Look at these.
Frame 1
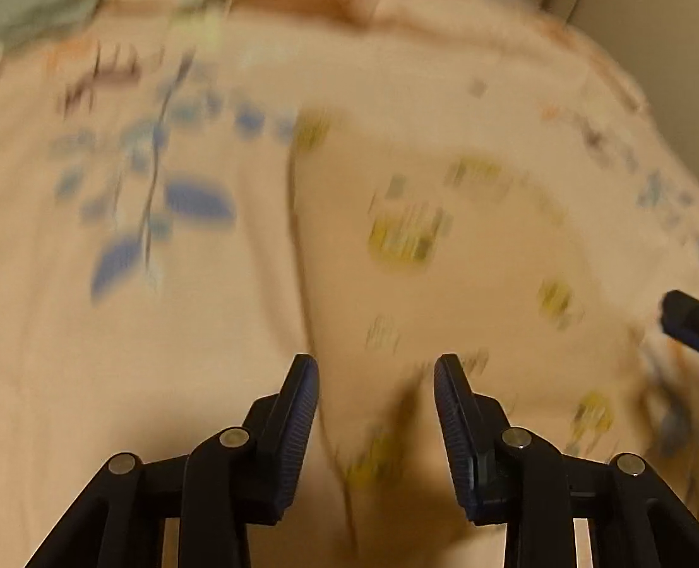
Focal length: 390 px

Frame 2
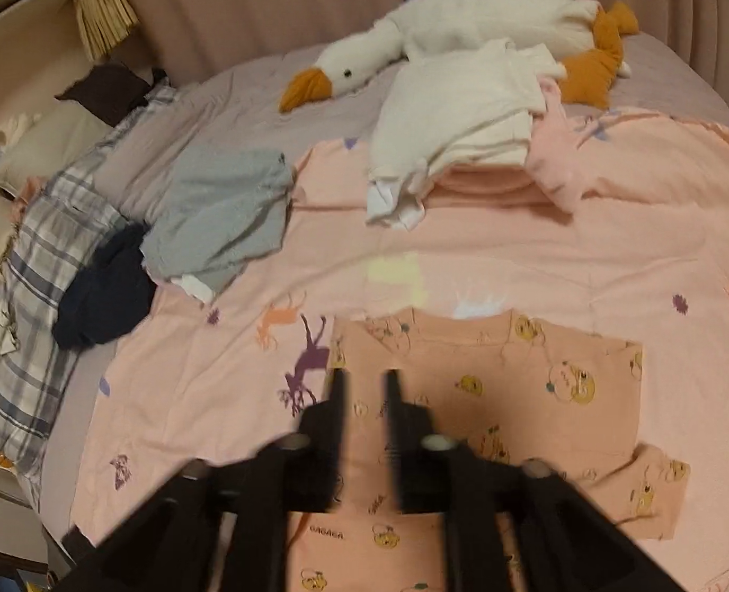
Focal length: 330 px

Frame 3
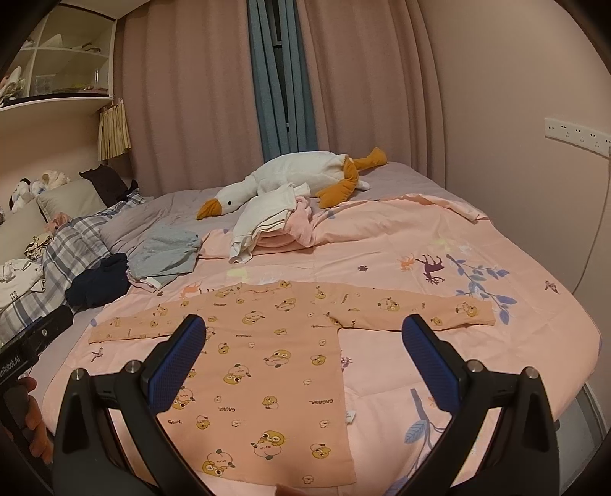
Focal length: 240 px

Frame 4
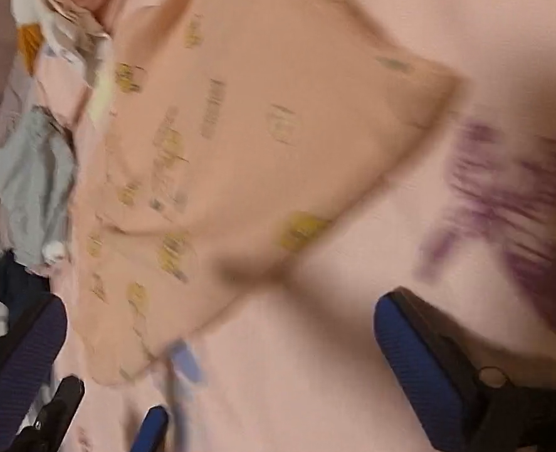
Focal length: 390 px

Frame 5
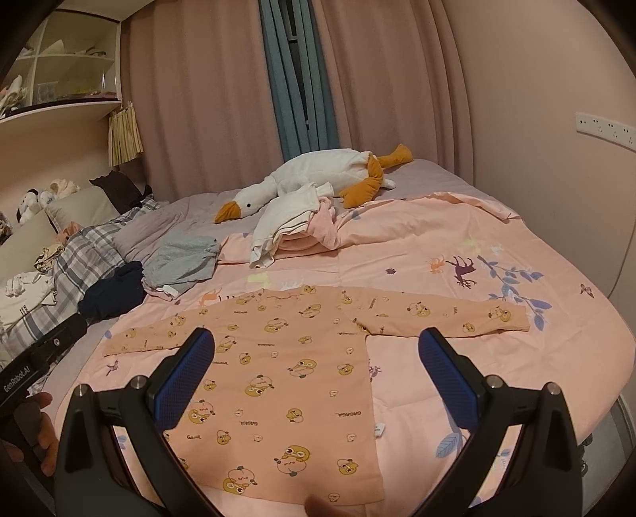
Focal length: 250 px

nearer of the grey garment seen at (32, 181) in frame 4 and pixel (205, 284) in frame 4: pixel (205, 284) in frame 4
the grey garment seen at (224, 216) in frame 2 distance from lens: 45.9cm
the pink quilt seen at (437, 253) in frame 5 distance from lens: 60.6cm
